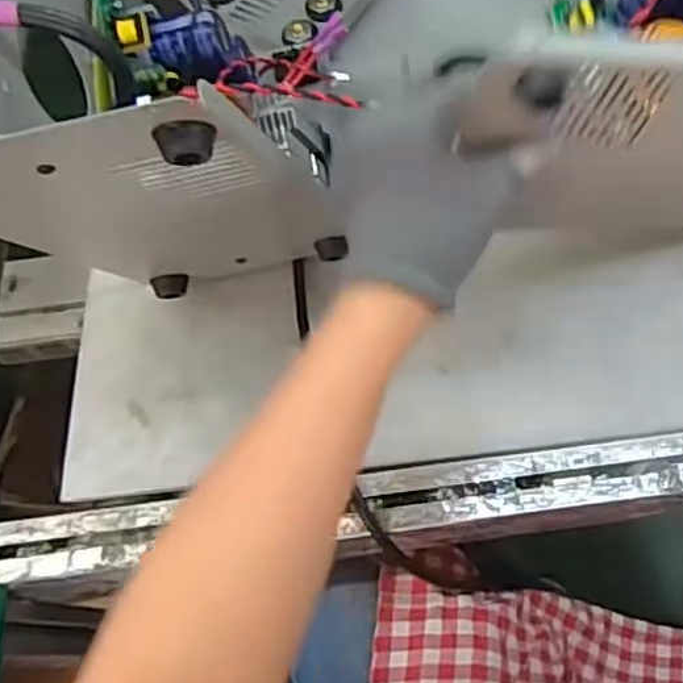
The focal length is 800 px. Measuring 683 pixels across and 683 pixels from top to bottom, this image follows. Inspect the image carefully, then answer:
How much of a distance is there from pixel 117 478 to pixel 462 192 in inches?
13.14

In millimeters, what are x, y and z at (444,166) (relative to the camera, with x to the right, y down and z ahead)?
(51, -84, 376)

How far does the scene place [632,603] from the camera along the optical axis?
1.12 metres

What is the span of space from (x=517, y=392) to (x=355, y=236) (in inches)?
7.98

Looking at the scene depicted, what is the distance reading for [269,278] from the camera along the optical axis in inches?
23.99

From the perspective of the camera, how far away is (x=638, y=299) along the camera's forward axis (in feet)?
1.77

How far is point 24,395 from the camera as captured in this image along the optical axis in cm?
125.7

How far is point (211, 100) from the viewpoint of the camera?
0.35 meters

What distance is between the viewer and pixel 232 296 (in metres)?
0.61

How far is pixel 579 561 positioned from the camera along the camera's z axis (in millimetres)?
1123

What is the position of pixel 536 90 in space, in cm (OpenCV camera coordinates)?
(9.3, -11.9, 35.9)

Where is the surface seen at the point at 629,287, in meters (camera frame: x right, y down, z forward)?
(0.210, -0.039, 0.543)

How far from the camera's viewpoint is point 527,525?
0.54 m

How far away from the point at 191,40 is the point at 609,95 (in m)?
0.25

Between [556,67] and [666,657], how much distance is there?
1.785 feet

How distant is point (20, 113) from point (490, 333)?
1.020 ft

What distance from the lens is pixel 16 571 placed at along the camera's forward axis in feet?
1.90
